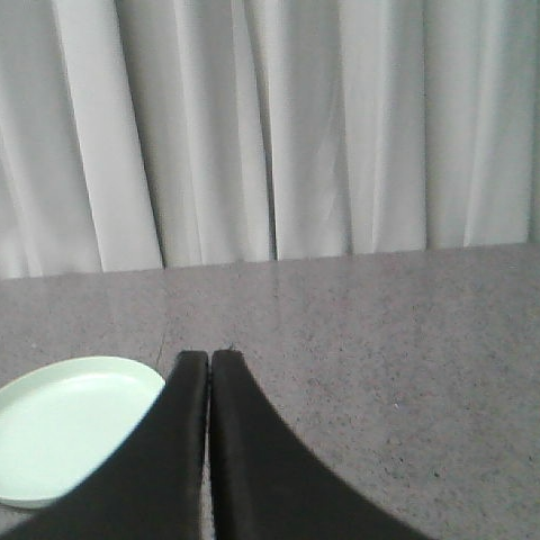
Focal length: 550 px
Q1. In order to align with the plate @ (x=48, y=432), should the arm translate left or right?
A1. Left

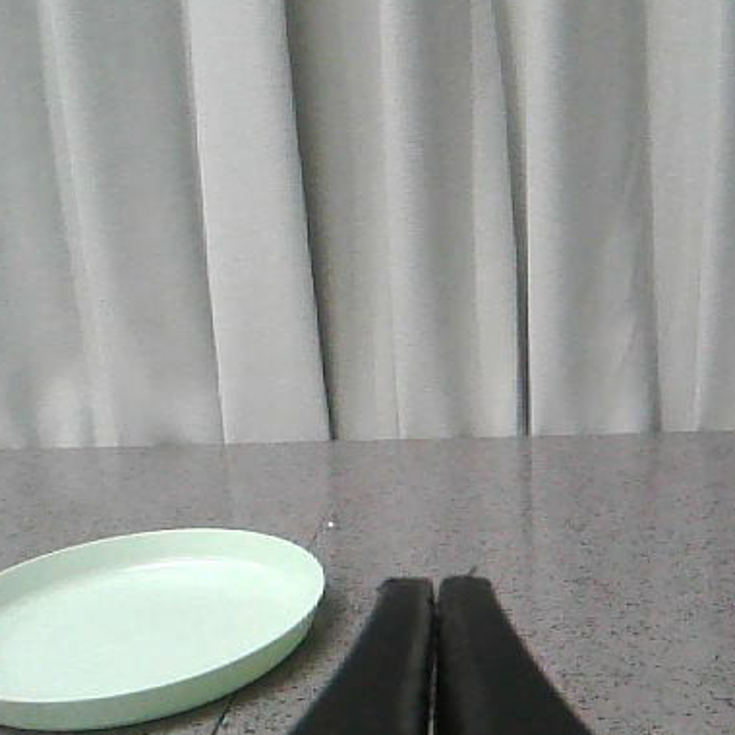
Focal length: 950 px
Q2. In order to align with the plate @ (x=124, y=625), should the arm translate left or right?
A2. Left

